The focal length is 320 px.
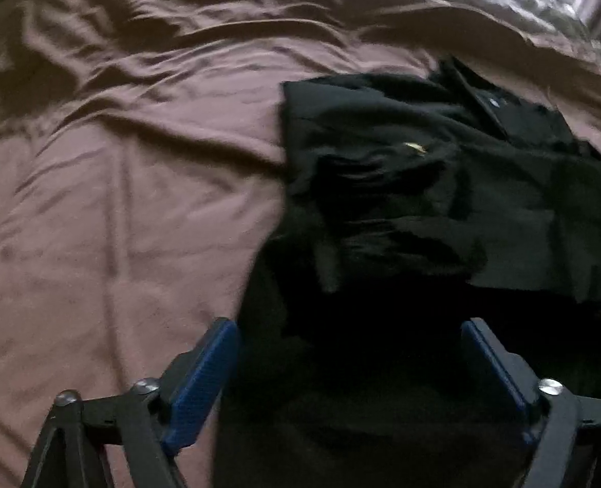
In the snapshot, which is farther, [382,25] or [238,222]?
[382,25]

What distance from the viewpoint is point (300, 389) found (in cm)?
15.5

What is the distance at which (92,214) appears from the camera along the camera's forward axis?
0.729 feet

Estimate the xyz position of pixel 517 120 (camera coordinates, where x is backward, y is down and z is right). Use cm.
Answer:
(-32.6, -16.6, 28.6)

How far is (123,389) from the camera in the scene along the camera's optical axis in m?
0.153

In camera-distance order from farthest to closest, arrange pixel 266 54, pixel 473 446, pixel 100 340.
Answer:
pixel 266 54 > pixel 100 340 > pixel 473 446

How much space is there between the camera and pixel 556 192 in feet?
0.803

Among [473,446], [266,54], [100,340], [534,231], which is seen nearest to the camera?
[473,446]

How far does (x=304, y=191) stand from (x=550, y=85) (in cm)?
62.2

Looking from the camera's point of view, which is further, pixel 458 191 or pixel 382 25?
pixel 382 25

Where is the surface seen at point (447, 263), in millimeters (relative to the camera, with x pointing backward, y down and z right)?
(-174, 12, 87)

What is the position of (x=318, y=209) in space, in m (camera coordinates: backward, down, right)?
(-0.205, -0.022, 0.011)

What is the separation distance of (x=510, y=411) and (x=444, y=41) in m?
0.590

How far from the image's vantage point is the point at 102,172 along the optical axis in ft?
0.814

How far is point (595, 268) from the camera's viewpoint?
7.73 inches

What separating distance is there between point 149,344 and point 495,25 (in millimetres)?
718

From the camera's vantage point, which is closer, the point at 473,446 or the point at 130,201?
the point at 473,446

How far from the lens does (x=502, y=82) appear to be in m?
0.414

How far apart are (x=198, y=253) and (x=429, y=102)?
0.975 ft

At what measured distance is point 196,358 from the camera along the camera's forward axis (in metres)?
0.091

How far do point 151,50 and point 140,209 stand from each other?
0.313 metres

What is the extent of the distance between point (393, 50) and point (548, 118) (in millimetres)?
270

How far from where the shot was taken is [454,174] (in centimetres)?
23.9
